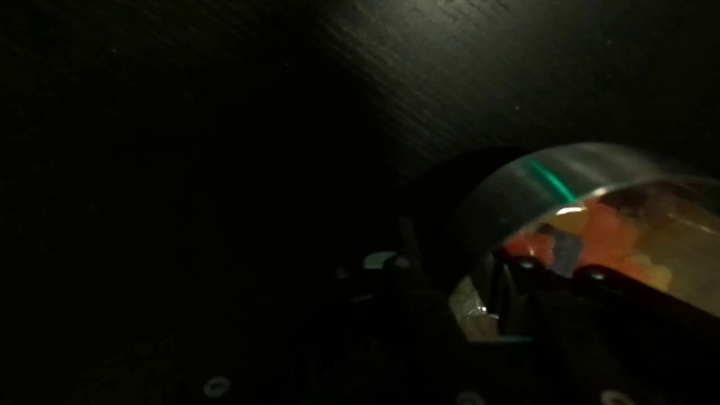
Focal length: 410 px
- What's the depth to the surface at (26, 26)? Measure in inches.
- 6.7 inches
- What's the depth to the surface at (221, 46)? Measure in inches.
- 7.1 inches
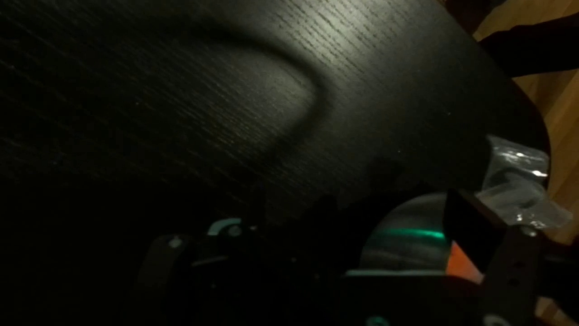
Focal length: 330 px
- What's the depth to the surface at (230, 25)? Measure in inches.
- 8.1 inches
- What's the depth to the surface at (174, 135)? Measure in inches.
- 8.3 inches
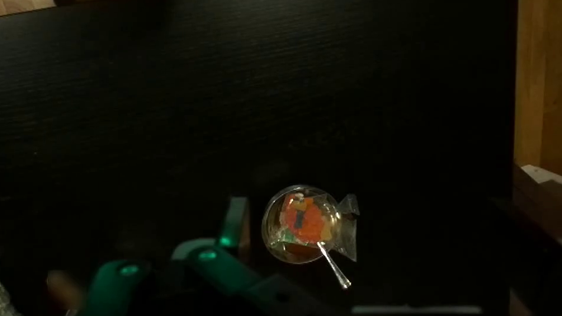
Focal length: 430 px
- What's the depth to the small shiny spoon at (337, 272)? Measure in inches.
- 26.1 inches
- What's the depth to the surface at (300, 30)? Measure in inches.
- 23.8 inches
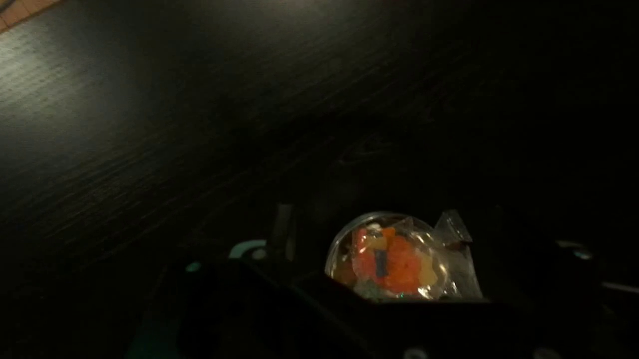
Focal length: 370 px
- What's the depth to the surface at (50, 145)? Measure in inches.
- 13.3 inches
- What's the depth to the surface at (56, 264)? Measure in inches.
- 14.4 inches
